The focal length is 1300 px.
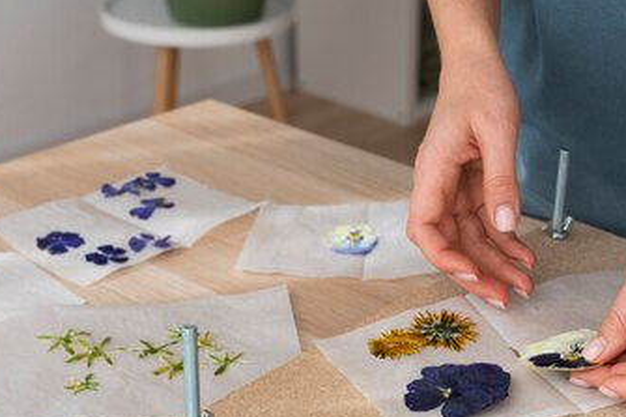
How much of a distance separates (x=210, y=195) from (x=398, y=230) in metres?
0.20

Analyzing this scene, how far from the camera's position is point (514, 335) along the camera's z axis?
99 centimetres

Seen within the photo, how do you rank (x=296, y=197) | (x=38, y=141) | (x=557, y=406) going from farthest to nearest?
(x=38, y=141) → (x=296, y=197) → (x=557, y=406)

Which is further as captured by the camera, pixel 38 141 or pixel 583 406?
pixel 38 141

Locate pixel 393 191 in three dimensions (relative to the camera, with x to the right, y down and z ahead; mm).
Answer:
(82, -17, 1337)

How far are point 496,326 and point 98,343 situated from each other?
320 mm

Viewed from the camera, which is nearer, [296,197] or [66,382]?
[66,382]

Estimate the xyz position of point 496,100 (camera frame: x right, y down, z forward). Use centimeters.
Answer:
(15, -9, 106)

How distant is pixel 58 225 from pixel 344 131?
241 centimetres

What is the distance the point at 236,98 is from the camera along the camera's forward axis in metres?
3.82

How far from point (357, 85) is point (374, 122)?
0.13 m

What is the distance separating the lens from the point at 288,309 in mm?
1107

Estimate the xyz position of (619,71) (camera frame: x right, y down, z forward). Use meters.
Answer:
(0.28, -0.13, 1.20)

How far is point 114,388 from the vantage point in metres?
1.00

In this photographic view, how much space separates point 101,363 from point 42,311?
105 mm

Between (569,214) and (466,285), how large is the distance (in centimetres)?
24

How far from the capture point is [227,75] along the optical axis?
12.4 ft

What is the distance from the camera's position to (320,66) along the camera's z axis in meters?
3.86

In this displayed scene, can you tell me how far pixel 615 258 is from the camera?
3.67ft

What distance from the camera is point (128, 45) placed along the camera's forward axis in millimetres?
3497

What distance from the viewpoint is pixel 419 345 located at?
0.99 meters

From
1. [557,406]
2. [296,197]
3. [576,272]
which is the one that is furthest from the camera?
[296,197]

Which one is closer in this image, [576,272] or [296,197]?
[576,272]
